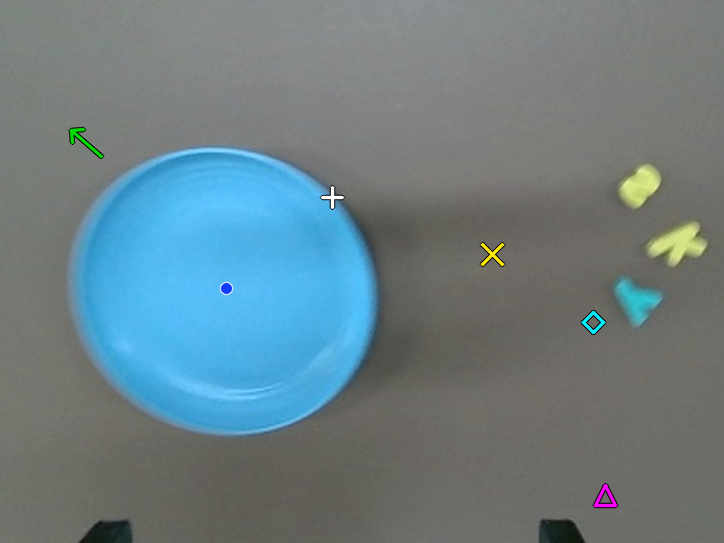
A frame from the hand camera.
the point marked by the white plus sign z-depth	45.9 centimetres
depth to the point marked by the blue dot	47.2 centimetres
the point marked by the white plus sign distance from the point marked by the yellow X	11.4 centimetres
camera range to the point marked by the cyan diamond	47.5 centimetres
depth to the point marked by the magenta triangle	51.0 centimetres
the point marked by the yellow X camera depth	46.5 centimetres
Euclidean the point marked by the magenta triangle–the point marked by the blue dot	32.0 centimetres
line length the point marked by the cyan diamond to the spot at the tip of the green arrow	37.4 centimetres
